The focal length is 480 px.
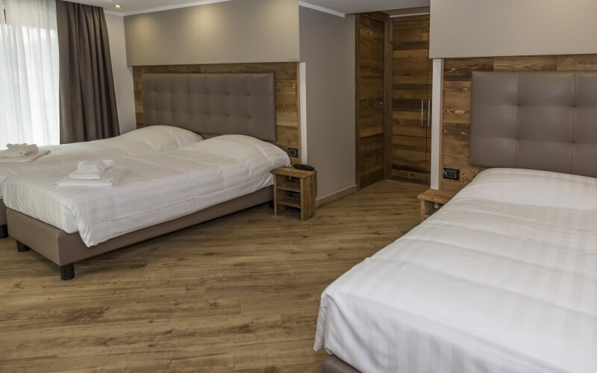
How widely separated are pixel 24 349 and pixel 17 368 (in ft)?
0.56

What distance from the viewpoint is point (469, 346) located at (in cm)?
142

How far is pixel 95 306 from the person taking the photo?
9.07ft

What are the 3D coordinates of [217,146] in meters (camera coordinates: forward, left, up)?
(4.55, 0.77, 0.38)

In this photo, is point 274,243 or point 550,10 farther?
point 274,243

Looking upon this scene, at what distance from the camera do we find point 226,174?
158 inches

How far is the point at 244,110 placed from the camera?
15.6ft

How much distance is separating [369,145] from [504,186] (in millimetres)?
2680

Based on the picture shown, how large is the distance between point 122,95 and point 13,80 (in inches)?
51.0

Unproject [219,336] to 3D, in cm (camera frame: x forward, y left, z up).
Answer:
(243, 40, -76)

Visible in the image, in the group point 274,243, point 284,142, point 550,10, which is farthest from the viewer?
point 284,142

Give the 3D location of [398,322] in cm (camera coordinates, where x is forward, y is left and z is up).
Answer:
(156, -33, -45)

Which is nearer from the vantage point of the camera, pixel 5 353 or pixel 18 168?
pixel 5 353

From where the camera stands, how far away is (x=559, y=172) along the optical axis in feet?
10.0

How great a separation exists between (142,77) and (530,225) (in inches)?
188

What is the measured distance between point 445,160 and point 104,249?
253 cm

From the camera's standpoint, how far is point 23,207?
11.0ft

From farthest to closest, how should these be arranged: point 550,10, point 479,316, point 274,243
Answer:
1. point 274,243
2. point 550,10
3. point 479,316

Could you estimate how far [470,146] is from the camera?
3.39 m

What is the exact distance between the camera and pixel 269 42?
440 cm

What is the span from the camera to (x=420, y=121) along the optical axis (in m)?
5.52

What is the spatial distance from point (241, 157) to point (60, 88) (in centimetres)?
227

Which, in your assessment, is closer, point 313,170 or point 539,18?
point 539,18
